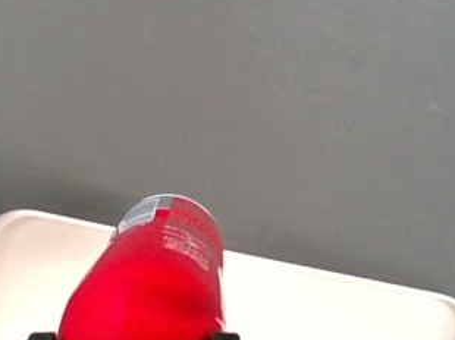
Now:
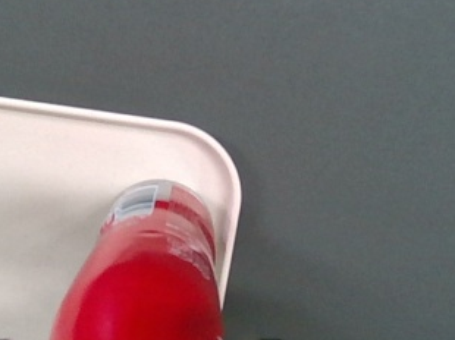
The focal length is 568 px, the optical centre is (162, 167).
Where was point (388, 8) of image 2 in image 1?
out of view
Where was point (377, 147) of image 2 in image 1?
out of view
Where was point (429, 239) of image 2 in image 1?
out of view
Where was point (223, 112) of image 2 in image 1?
[454, 287]
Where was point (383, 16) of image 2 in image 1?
out of view
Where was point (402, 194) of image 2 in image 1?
out of view
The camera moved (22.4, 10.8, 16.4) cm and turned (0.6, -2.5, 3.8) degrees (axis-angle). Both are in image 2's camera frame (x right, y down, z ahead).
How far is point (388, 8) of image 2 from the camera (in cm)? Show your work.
In image 1: out of view, so can't triangulate
Depth ≈ 25.3 cm
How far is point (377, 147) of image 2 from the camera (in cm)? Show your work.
In image 1: out of view, so can't triangulate
Depth ≈ 26.5 cm
